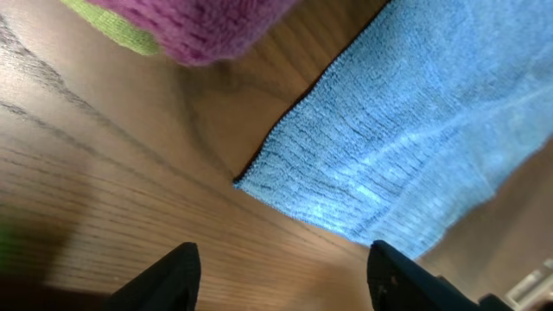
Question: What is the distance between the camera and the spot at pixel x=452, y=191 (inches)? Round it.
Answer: About 12 in from the camera.

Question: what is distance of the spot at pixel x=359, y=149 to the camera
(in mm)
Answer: Maybe 208 mm.

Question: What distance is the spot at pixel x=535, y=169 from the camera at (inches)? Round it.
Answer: Maybe 14 in.

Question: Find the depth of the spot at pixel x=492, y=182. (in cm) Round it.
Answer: About 33 cm.

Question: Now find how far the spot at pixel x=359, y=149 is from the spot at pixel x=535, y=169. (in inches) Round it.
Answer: About 12 in.

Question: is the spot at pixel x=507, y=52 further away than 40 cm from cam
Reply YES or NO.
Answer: NO

